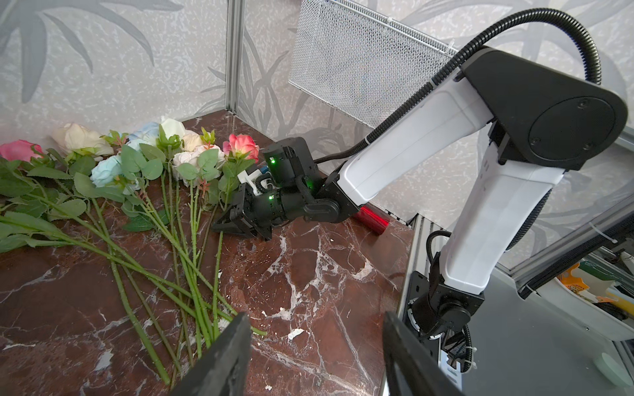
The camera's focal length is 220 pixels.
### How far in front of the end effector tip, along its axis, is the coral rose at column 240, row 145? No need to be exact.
42 centimeters

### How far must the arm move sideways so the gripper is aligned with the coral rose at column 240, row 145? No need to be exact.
16 centimeters to the left

